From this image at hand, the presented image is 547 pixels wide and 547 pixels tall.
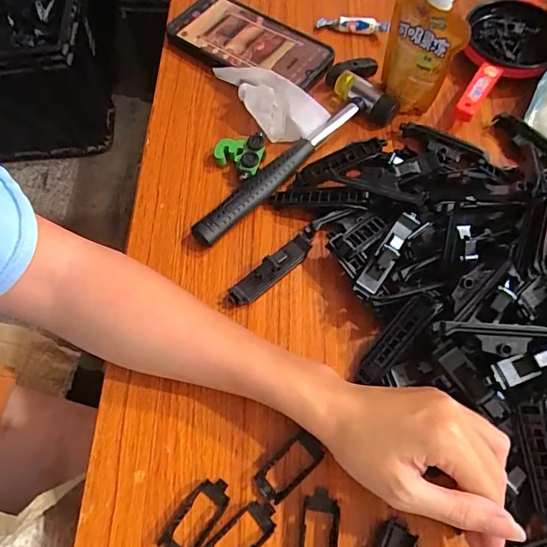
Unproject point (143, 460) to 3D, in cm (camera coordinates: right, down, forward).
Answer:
(-8.5, 12.3, 29.8)

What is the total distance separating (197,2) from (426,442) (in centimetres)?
47.6

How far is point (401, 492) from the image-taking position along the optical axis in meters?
0.237

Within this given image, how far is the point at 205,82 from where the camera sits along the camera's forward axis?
17.77 inches

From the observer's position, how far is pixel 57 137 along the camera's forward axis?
4.121 ft

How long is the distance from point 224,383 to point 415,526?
0.147m

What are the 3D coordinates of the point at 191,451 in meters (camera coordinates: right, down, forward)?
(-0.054, 0.118, 0.301)

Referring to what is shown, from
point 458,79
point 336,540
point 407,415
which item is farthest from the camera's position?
point 458,79

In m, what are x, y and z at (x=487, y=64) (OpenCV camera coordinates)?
(0.198, -0.193, 0.419)

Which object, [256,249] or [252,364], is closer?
[252,364]

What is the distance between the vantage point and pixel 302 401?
27.3 centimetres

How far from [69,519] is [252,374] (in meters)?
0.202

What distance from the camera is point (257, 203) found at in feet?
1.225

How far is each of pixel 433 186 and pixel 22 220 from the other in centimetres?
28.7

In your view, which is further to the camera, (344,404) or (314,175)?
(314,175)

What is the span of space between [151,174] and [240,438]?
0.235 metres

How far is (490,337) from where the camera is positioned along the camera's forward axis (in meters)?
0.280

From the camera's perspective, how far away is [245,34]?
0.456 m

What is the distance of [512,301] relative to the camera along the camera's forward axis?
288mm

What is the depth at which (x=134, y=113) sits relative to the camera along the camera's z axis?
134.5 cm

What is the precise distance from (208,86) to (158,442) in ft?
1.087

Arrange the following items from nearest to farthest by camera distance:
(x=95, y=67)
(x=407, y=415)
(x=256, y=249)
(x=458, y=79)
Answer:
(x=407, y=415), (x=256, y=249), (x=458, y=79), (x=95, y=67)

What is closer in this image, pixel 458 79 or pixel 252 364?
pixel 252 364
